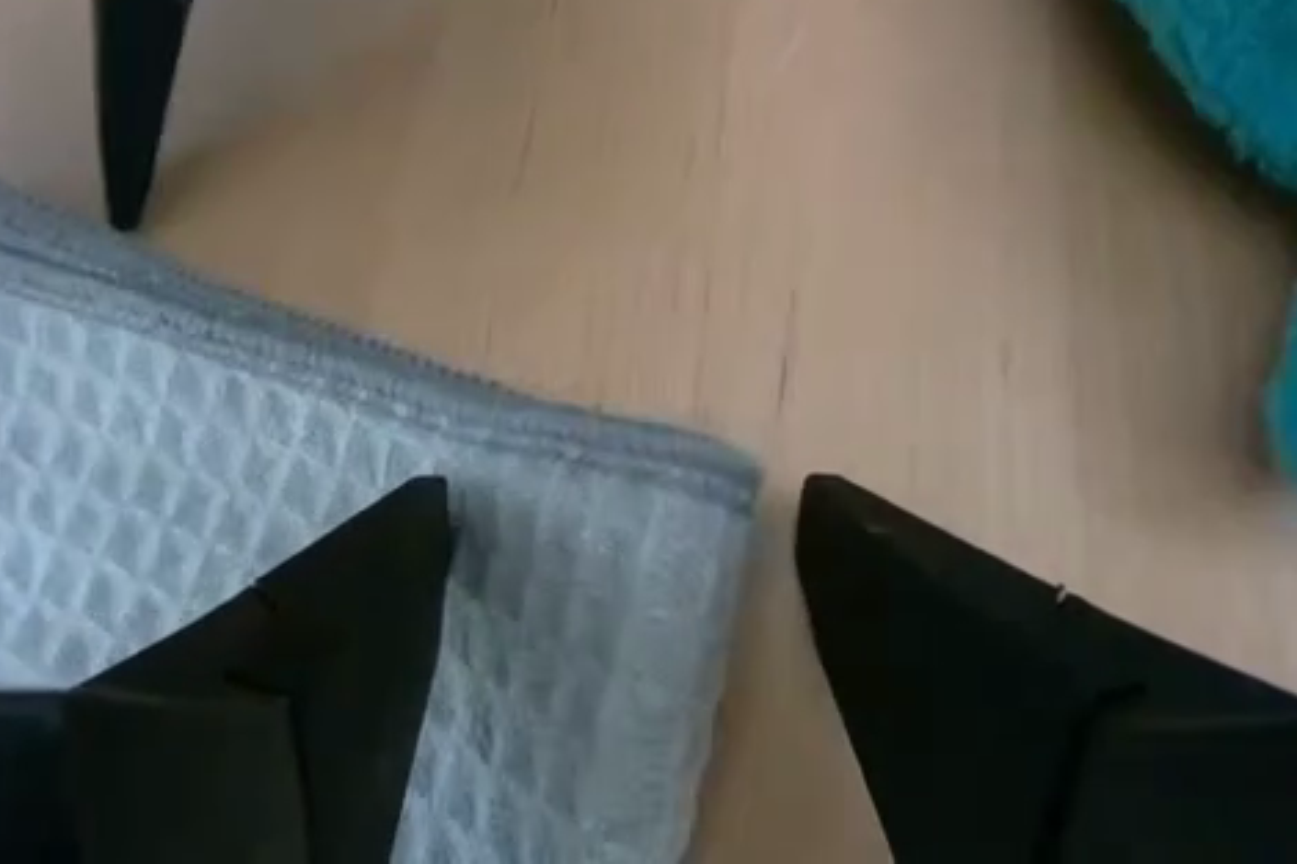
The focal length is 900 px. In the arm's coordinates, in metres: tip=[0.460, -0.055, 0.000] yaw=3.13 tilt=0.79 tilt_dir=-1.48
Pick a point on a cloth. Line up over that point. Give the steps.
Cloth: at (4, 437)
Going straight down, the gripper lands at: (626, 535)
Error right in the image ≈ -0.089 m
Error up in the image ≈ 0.017 m
Image right, in the arm's axes = (cos(yaw), sin(yaw)) = (cos(3.13), sin(3.13)) = (-1.000, 0.012)
Image up, in the arm's axes = (-sin(yaw), cos(yaw)) = (-0.012, -1.000)
Move = error right * image right + error up * image up = -0.089 * (-1.000, 0.012) + 0.017 * (-0.012, -1.000) = (0.089, -0.018) m
New position = tip + move = (0.460, -0.055) + (0.089, -0.018) = (0.549, -0.073) m
Length of the move = sqrt(0.089^2 + (-0.018)^2) = 0.091 m
Lined up before the move (within 0.02 m)? 0.091 >= 0.02, so no
